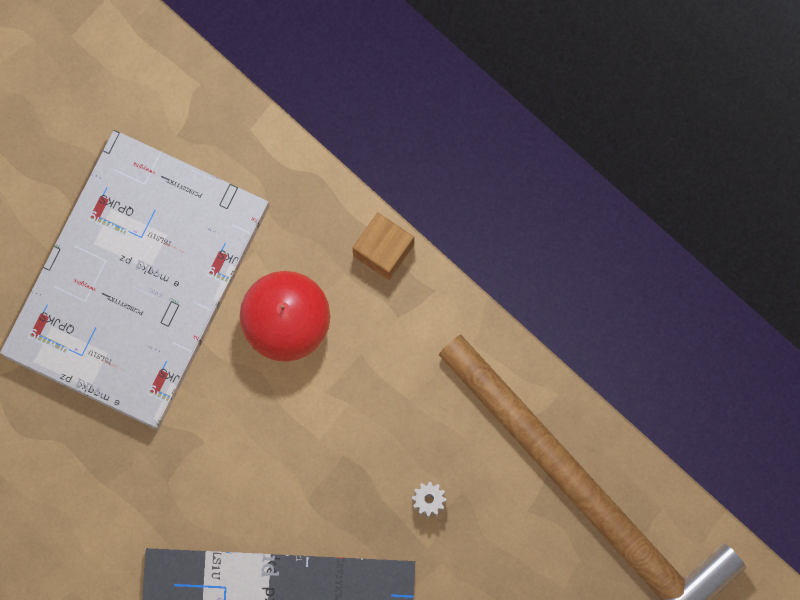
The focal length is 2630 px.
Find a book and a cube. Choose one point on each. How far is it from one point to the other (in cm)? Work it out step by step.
Book: at (135, 279), depth ≈ 212.9 cm
Cube: at (383, 246), depth ≈ 211.6 cm
Gap in the image plane ≈ 20.3 cm
Depth gap = 212.9 − 211.6 = 1.3 cm
Distance = √(gap in the image plane² + depth gap²) = √(20.3² + 1.3²) = 20.3 cm
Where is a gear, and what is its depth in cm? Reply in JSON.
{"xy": [429, 493], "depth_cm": 209.6}
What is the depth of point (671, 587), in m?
2.075
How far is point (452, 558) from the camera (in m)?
2.106
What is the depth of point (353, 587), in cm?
209.2
